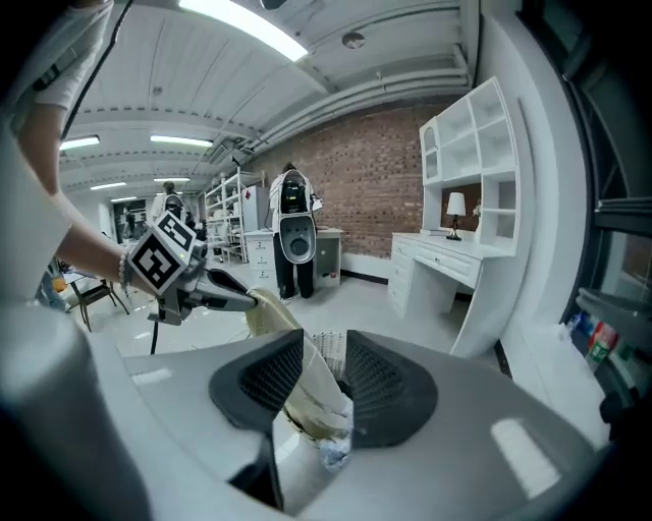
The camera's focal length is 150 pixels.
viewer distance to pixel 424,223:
4.7 ft
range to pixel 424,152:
4.0 ft
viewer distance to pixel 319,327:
4.0 ft
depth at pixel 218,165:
11.7 ft
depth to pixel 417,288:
3.8 ft
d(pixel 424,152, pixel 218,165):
15.9 ft
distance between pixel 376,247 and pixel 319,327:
4.3 ft
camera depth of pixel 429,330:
3.5 ft
